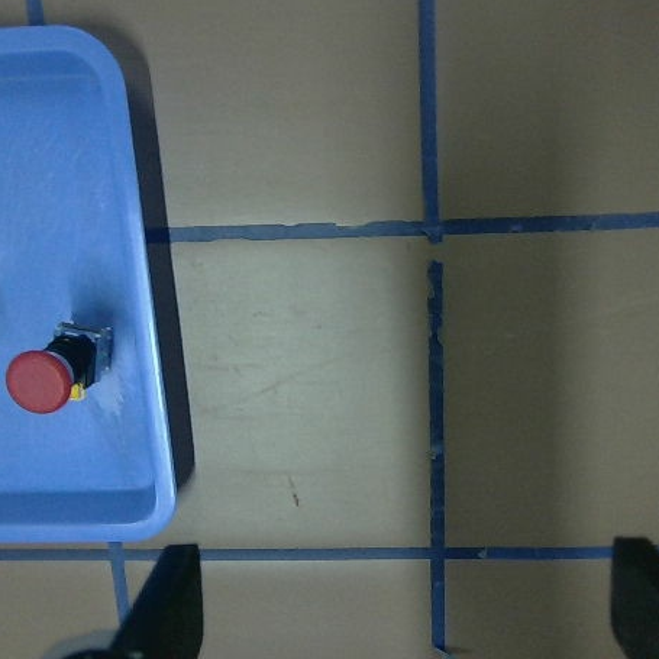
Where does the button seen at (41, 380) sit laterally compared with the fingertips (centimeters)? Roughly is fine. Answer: 19 centimeters left
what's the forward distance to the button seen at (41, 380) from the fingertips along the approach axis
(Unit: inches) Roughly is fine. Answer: about 9 inches
